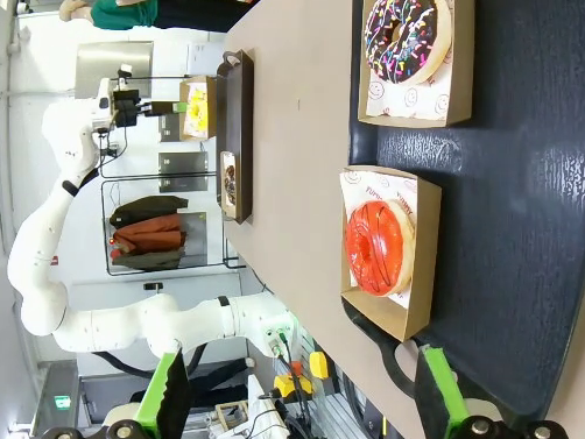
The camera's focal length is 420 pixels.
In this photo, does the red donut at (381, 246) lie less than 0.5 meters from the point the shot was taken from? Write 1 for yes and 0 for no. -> 1
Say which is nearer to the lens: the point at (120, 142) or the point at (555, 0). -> point at (555, 0)
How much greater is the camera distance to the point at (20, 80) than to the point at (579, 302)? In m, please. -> 3.1
